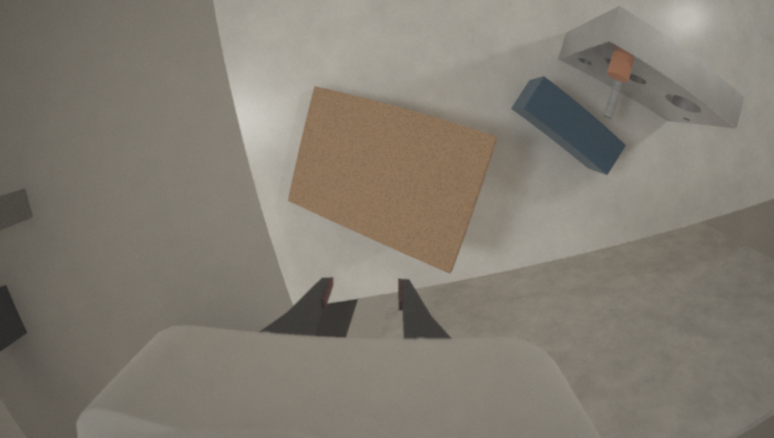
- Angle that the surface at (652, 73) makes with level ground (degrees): 89 degrees
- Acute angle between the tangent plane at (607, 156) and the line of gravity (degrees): 90 degrees
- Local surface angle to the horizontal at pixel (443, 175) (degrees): 23 degrees
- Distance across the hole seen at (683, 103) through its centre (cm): 3.9 cm
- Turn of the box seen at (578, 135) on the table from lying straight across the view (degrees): 32 degrees
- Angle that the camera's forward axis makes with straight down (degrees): 16 degrees
